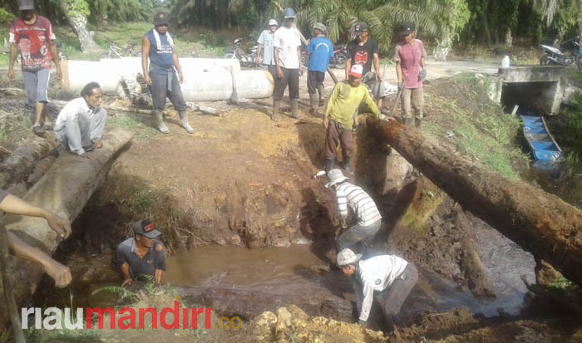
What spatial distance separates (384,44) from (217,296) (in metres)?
13.7

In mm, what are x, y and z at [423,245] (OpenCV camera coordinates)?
(2019, 1126, 6570)

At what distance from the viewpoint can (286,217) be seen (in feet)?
22.1

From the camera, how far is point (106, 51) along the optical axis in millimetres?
17797

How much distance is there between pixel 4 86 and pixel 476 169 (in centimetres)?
1046

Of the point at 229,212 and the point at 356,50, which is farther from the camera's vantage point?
the point at 356,50

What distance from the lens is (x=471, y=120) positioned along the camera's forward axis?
10.9 m

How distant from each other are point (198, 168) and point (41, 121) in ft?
8.50

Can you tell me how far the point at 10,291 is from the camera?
2.12 meters

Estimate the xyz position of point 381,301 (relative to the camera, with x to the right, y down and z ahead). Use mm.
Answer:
(1060, 1533, 5070)

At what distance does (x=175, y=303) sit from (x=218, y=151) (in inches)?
140

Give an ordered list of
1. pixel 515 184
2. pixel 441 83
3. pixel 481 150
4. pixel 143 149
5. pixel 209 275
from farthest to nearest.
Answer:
1. pixel 441 83
2. pixel 481 150
3. pixel 143 149
4. pixel 209 275
5. pixel 515 184

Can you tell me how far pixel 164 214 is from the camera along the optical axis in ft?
20.0

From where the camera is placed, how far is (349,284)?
5719 mm

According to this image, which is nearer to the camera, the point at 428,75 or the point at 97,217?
the point at 97,217

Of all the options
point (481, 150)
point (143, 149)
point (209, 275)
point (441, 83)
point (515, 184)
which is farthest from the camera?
point (441, 83)

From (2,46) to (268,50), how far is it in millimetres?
12234

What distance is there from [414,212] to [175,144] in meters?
4.11

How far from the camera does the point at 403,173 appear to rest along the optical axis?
7.85 meters

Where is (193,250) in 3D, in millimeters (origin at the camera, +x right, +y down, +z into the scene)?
(-1407, 1137, 6215)

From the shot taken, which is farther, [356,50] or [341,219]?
[356,50]

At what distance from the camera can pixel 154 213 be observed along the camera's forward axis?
6062 millimetres

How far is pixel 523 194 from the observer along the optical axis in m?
4.50
